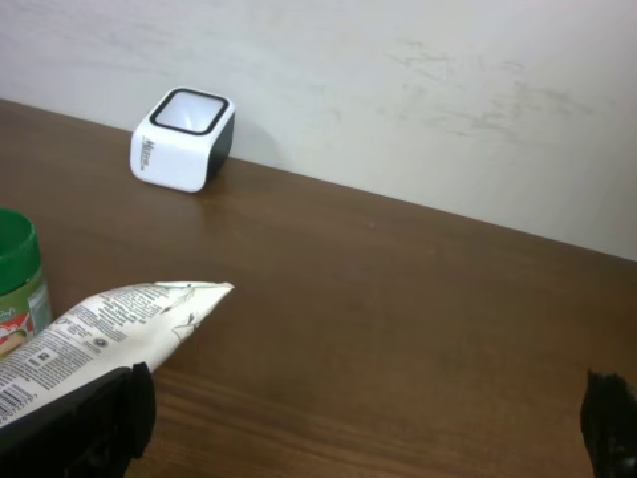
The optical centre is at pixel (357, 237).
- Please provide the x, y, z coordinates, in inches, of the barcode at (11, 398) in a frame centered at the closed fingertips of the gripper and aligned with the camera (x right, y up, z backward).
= (-6.5, -1.7, -4.3)
